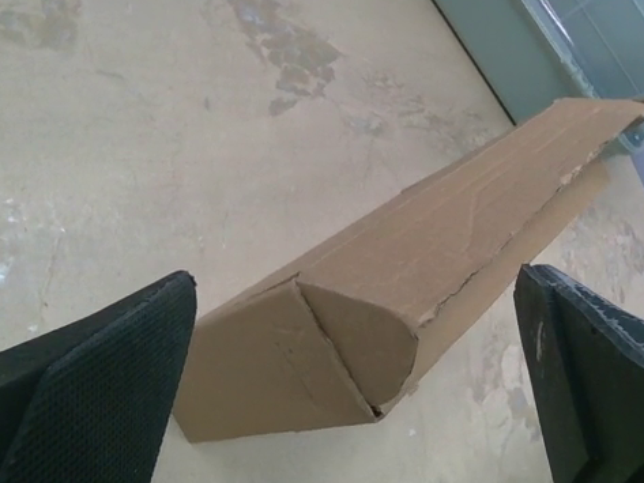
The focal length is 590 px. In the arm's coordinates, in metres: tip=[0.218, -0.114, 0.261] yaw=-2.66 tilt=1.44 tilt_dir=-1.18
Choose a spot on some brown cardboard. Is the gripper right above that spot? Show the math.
Brown cardboard: at (312, 350)
Spot straight below the gripper: (113, 422)
Error right in the image ~ 0.030 m
Error up in the image ~ 0.006 m
Image right, in the arm's axes = (cos(yaw), sin(yaw)) = (cos(-2.66), sin(-2.66)) = (-0.886, -0.463)
Image up, in the arm's axes = (-sin(yaw), cos(yaw)) = (0.463, -0.886)
Move = error right * image right + error up * image up = 0.030 * (-0.886, -0.463) + 0.006 * (0.463, -0.886) = (-0.024, -0.019) m
Target = tip + move = (0.218, -0.114) + (-0.024, -0.019) = (0.194, -0.133) m
Distance to move = sqrt((-0.024)**2 + (-0.019)**2) = 0.031 m
Lined up (within 0.02 m)? 0.031 >= 0.02, so no
